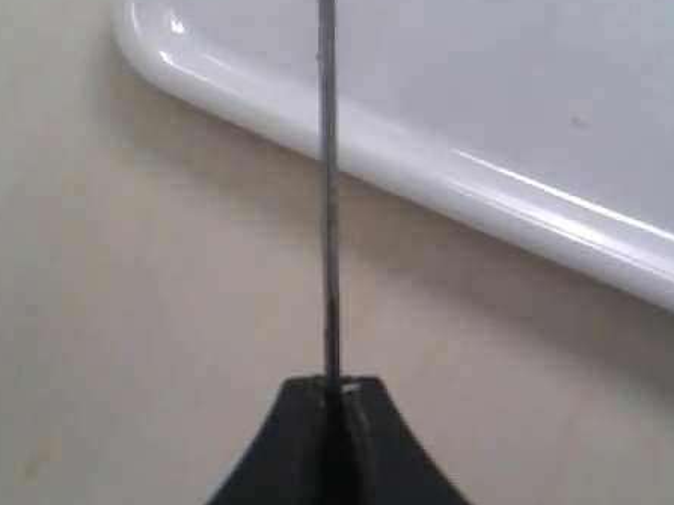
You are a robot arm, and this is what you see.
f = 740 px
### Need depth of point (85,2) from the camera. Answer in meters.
0.210 m

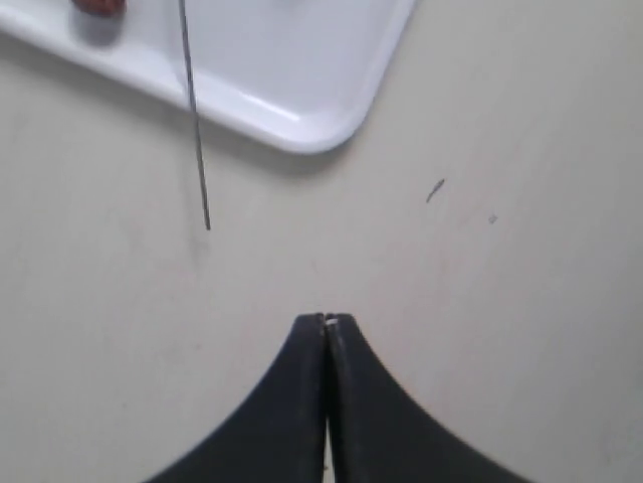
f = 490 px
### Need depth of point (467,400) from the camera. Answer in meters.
0.263 m

